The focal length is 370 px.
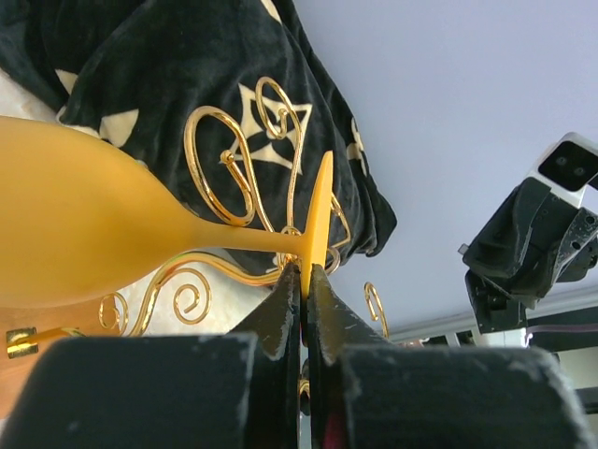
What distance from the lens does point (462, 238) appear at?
79.0cm

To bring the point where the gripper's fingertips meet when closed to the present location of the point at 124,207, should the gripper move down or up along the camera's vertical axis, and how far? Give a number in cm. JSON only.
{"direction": "up", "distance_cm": 2.6}

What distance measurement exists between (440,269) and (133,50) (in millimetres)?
737

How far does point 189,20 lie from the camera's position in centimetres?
44.3

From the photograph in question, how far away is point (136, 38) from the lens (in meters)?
0.430

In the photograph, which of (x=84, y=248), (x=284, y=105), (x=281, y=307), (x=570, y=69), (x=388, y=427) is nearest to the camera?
(x=388, y=427)

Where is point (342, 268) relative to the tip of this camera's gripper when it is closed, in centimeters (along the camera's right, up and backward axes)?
(9.3, -8.8, -74.2)

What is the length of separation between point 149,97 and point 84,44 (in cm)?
9.2

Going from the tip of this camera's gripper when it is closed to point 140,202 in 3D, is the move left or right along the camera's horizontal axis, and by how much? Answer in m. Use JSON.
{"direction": "left", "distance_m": 0.064}

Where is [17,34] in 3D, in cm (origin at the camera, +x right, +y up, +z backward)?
(-35.1, 23.4, -44.3)

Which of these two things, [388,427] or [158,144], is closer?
[388,427]

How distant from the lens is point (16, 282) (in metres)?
0.125

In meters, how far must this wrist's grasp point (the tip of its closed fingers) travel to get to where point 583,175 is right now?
0.327

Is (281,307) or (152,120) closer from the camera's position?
(281,307)

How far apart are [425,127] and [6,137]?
643 millimetres

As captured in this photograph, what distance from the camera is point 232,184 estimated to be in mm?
548

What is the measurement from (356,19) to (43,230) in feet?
1.937

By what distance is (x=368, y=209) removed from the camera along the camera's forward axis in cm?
66.9

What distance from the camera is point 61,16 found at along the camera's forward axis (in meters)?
0.437

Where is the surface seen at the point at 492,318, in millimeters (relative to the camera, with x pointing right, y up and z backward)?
(230, -113, -441)

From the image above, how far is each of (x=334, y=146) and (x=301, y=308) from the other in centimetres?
51.5

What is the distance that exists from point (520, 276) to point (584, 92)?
459mm

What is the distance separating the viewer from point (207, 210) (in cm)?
58.8

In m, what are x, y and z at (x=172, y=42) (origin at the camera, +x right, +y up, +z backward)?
(-0.160, 0.222, -0.441)

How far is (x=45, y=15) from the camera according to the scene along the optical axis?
0.447 meters

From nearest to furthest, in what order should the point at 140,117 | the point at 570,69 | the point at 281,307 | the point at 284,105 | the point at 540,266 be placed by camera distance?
the point at 281,307, the point at 540,266, the point at 140,117, the point at 284,105, the point at 570,69

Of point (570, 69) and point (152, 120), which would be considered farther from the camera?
point (570, 69)
